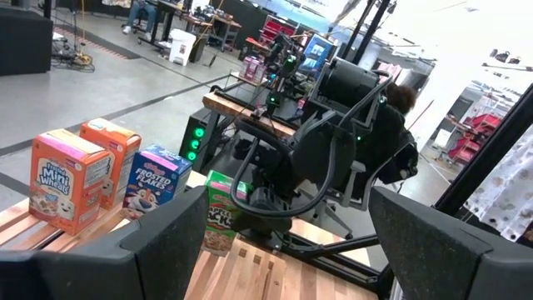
side-to-side offset of the blue cereal box at [160, 173] from fingertips -> 163 mm left.
would 400 mm of forward travel leave the gripper short of the blue cereal box at [160, 173] -> No.
Are my finger tips less than 470 mm off from the green box at [219, 237]? -> Yes.
